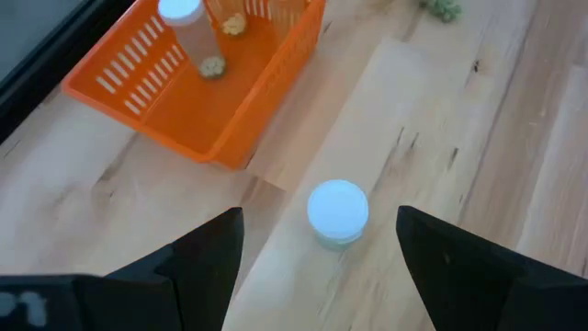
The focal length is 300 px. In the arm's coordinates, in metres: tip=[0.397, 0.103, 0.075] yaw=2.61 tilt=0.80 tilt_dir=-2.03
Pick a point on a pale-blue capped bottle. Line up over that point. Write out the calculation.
Pale-blue capped bottle: at (337, 213)
Going straight down, the gripper lands at: (323, 229)
Error right in the image ≈ 0.007 m
Error up in the image ≈ 0.006 m
Image right, in the arm's axes = (cos(yaw), sin(yaw)) = (cos(2.61), sin(2.61)) = (-0.862, 0.507)
Image up, in the arm's axes = (-sin(yaw), cos(yaw)) = (-0.507, -0.862)
Move = error right × image right + error up × image up = 0.007 × (-0.862, 0.507) + 0.006 × (-0.507, -0.862) = (-0.009, -0.002) m
New position = tip + move = (0.397, 0.103) + (-0.009, -0.002) = (0.388, 0.101) m
Distance to move = √((-0.009)² + (-0.002)²) = 0.009 m
Already lined up (within 0.02 m)? 0.009 < 0.02, so yes
